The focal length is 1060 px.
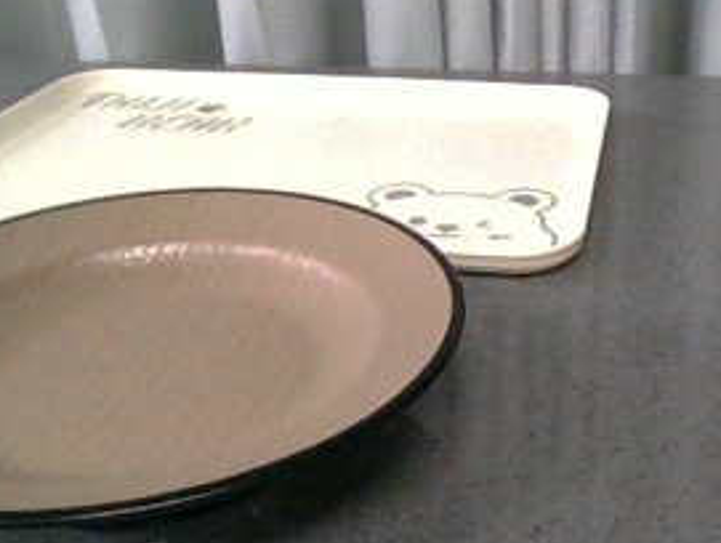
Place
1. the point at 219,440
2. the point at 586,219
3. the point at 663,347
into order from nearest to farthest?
the point at 219,440 < the point at 663,347 < the point at 586,219

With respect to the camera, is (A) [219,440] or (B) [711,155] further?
(B) [711,155]

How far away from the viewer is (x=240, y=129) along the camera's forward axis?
2.297 feet

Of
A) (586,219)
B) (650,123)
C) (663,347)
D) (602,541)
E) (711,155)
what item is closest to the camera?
(602,541)

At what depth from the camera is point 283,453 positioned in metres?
0.302

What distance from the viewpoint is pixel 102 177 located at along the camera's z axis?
640 mm

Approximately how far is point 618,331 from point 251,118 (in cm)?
35.3

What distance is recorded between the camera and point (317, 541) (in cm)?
33.3

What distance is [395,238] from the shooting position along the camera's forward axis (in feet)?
1.392

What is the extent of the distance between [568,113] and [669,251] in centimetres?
20.7

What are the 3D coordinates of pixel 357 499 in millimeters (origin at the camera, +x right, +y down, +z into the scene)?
(-1, 76, 352)

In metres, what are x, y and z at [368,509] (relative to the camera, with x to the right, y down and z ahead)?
(0.003, 0.078, 0.345)

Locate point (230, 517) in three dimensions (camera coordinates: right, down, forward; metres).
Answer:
(-0.042, 0.080, 0.349)

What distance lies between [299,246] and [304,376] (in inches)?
2.96

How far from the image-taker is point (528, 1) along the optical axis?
0.775 metres

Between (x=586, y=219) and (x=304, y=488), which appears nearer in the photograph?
(x=304, y=488)

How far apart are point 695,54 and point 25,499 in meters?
0.644

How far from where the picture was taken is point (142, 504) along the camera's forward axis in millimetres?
284

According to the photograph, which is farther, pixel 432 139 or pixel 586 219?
pixel 432 139

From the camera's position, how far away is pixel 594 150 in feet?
2.030

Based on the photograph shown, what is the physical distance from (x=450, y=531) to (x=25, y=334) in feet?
0.606

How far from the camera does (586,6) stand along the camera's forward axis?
0.770 metres
